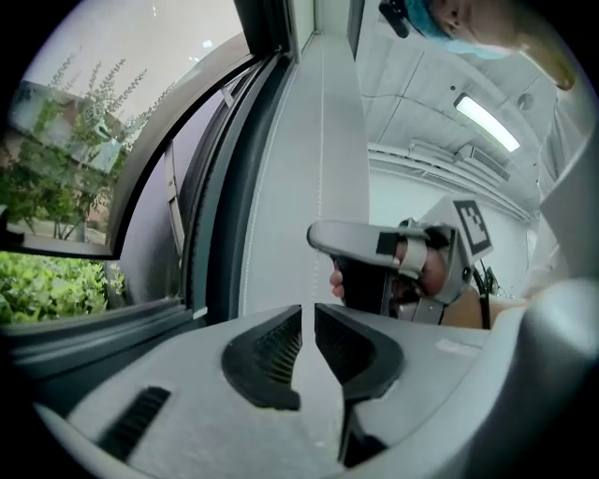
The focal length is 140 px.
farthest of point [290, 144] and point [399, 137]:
point [399, 137]
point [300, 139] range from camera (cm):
27.4
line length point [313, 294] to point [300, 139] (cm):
32.0
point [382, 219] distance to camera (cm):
167.8
